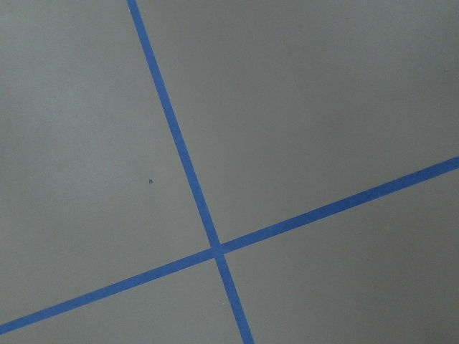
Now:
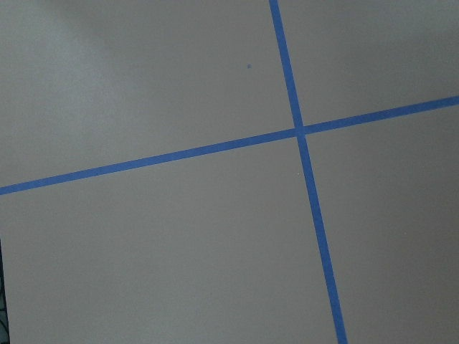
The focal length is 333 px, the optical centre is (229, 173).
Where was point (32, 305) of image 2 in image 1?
out of view
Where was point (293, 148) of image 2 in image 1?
[213, 272]
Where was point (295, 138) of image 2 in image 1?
[213, 260]
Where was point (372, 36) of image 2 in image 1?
[279, 128]
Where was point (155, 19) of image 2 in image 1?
[49, 146]
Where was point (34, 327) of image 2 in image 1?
out of view
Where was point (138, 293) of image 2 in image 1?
out of view
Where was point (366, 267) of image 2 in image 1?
out of view
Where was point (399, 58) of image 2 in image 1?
[314, 148]
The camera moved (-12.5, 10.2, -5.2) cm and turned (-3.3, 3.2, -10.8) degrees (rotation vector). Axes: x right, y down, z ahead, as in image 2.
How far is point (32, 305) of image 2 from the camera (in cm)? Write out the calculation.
In image 1: out of view, so can't triangulate
Depth ≈ 41.3 cm
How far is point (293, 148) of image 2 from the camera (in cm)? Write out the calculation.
In image 1: (213, 272)
Lens distortion: small
With the camera's turn undone = (213, 272) rotated by (3.3, -3.2, 10.8) degrees = (178, 246)
Shift in x = 178 - 293 = -115 px
Pixels from centre = 178 - 229 = -51 px
Depth = (focal length * move right - pixels from centre * move ahead) / shift = (333 * (-12.5) - (-51) * (-5.2)) / (-115) = (-4162.5 - 265.2) / (-115) = -4427.7 / (-115) = 38.5 cm
